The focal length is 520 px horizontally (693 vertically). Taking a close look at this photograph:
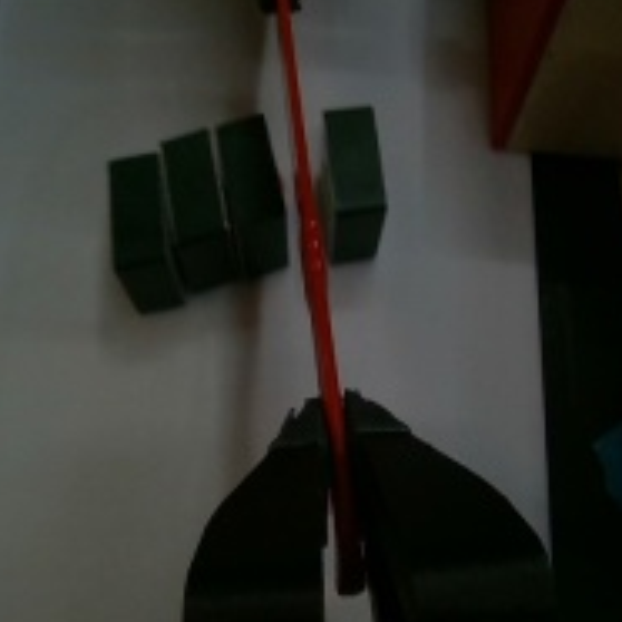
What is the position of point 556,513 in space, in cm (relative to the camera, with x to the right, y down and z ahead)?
(10.4, 6.4, 21.5)

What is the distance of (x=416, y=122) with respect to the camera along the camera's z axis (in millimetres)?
267

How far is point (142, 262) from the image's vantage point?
0.668 ft

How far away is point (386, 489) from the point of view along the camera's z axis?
89 mm

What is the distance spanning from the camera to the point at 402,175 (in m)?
0.258

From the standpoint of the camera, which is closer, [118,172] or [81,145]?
[118,172]

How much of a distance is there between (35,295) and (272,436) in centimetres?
11.8

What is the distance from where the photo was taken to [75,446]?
220 millimetres

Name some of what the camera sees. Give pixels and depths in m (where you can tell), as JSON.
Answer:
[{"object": "blade", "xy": [305, 195]}, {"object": "single block", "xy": [349, 185], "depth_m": 0.212}]

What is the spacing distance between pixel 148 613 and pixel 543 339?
0.192 meters

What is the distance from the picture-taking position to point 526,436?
224 millimetres

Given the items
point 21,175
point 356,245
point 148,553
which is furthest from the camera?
point 21,175

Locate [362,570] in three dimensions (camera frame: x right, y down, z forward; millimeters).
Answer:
(11, 42, 111)

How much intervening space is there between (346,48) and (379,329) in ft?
0.383

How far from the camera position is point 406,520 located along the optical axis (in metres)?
0.081

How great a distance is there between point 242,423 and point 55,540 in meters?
0.083

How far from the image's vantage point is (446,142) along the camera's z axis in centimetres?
26.4

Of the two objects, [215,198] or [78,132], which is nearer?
[215,198]
